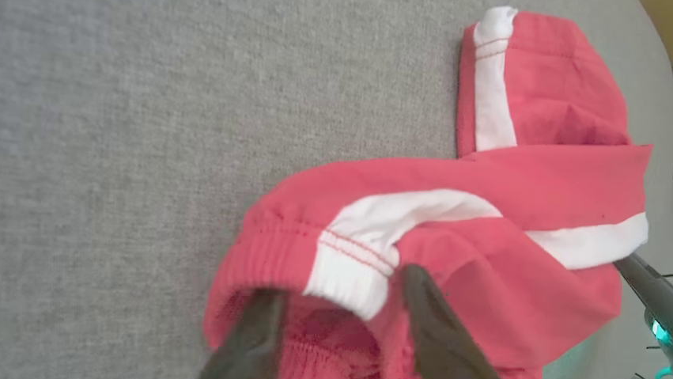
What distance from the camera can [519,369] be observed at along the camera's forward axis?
0.178m

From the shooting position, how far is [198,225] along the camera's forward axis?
0.115 meters

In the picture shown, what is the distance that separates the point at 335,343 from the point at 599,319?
158mm

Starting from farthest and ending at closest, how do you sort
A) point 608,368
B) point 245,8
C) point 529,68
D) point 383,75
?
1. point 608,368
2. point 529,68
3. point 383,75
4. point 245,8

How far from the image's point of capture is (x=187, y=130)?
0.372 ft

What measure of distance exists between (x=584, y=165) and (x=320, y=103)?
5.66 inches

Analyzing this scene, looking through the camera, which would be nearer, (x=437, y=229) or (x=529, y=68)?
(x=437, y=229)

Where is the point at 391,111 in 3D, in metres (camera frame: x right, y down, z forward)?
(0.022, -0.031, 0.160)

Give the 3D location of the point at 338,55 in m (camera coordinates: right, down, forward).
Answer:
(0.001, -0.047, 0.145)

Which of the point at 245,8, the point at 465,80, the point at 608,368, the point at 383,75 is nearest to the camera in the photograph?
the point at 245,8

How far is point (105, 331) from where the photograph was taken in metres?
0.100

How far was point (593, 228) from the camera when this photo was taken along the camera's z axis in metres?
0.198

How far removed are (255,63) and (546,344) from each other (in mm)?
189

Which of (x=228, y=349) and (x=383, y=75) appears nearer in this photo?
(x=228, y=349)

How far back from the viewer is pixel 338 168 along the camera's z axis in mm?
128

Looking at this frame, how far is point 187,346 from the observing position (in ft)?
0.372

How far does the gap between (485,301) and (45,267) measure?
0.137 m

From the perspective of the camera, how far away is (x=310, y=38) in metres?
0.138

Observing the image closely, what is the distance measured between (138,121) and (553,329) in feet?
0.666

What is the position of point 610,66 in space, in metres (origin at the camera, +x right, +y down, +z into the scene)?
(0.223, -0.100, 0.318)

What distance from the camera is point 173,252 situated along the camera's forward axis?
11.1 centimetres

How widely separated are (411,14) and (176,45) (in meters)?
0.099

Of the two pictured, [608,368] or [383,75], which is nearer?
[383,75]
